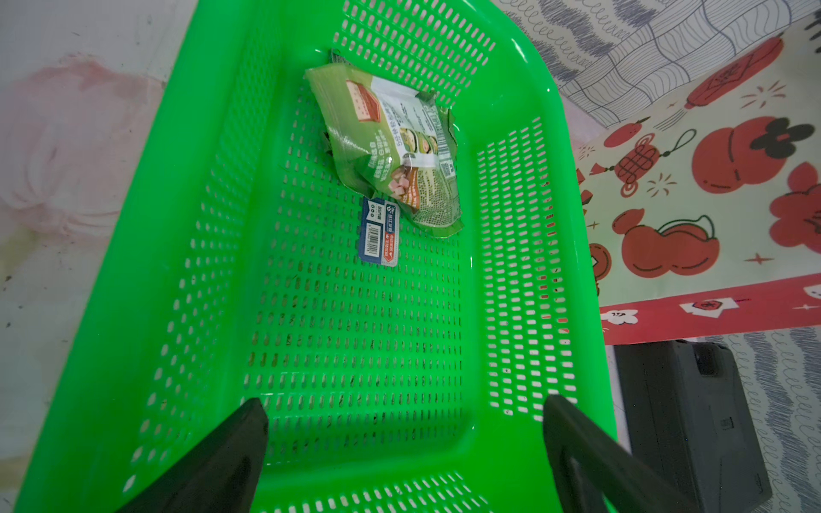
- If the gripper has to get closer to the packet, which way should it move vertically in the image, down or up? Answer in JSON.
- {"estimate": "up"}
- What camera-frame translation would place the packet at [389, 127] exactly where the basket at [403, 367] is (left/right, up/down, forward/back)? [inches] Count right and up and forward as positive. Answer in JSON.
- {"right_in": 0.4, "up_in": -6.4, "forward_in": 1.2}
